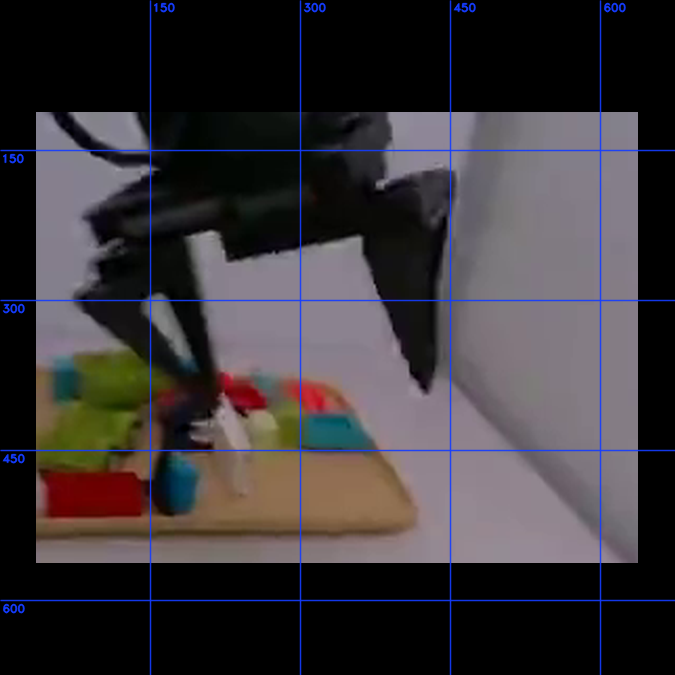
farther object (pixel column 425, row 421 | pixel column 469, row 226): Pixel column 469, row 226
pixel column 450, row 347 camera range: 99.8 cm
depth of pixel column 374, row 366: 94.6 cm
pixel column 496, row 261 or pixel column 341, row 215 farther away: Pixel column 496, row 261
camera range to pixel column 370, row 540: 59.8 cm
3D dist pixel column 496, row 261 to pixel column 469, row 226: 8.7 cm
